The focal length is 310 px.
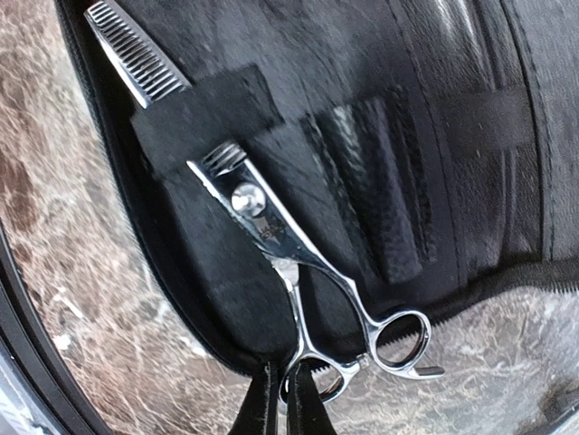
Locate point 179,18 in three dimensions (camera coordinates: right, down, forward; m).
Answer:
(-0.026, -0.052, 0.066)

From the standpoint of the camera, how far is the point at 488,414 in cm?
13.6

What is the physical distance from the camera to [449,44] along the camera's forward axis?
2.71 inches

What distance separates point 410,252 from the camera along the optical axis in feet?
0.286

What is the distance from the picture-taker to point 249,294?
0.093 meters

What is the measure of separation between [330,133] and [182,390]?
0.121 m

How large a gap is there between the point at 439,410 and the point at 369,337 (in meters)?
0.089

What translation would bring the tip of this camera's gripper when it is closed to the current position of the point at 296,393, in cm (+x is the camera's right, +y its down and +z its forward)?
(0.4, -0.4, -1.9)

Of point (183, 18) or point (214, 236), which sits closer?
point (183, 18)

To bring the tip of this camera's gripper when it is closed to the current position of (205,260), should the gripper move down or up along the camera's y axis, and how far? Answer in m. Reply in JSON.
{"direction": "up", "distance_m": 0.039}

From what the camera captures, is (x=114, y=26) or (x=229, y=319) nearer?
(x=114, y=26)

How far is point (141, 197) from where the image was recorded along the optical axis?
0.080 metres

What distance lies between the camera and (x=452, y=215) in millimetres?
84

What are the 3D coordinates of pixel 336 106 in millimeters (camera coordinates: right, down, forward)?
(14, -28, 75)

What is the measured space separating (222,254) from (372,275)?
4.5 cm

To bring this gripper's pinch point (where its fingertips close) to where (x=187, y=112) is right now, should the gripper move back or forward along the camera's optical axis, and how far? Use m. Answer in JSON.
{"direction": "back", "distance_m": 0.024}

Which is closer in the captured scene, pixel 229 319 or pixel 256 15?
pixel 256 15

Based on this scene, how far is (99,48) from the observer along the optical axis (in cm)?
6.5

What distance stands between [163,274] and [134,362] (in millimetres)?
60

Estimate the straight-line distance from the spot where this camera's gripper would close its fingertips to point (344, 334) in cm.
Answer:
2.5

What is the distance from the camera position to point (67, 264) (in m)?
0.098

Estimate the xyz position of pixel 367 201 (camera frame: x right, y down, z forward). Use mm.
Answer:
(23, -4, 82)

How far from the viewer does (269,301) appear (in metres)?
0.094

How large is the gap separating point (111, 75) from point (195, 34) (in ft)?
0.082

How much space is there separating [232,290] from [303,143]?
1.91 inches
